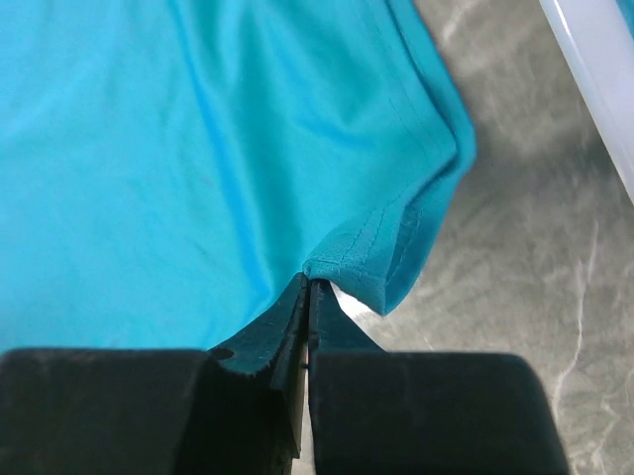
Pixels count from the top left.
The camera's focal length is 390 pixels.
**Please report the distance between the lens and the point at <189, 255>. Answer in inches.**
~9.9 in.

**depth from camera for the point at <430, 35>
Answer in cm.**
~19.4 cm.

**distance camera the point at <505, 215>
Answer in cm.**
~20.5 cm.

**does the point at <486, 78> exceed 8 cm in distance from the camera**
Yes.

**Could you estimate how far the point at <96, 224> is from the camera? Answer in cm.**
~26.4 cm.

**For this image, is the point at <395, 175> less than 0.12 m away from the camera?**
No.

